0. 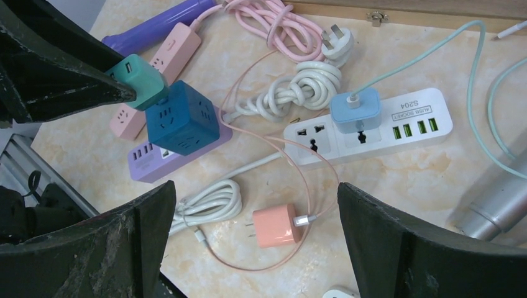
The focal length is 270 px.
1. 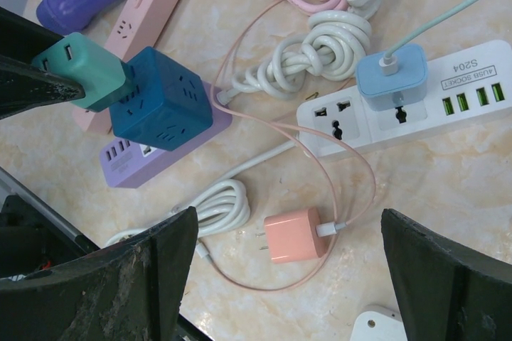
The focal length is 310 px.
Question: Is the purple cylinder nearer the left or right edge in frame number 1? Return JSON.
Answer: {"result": "left"}

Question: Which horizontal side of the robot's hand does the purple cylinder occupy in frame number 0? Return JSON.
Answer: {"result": "left"}

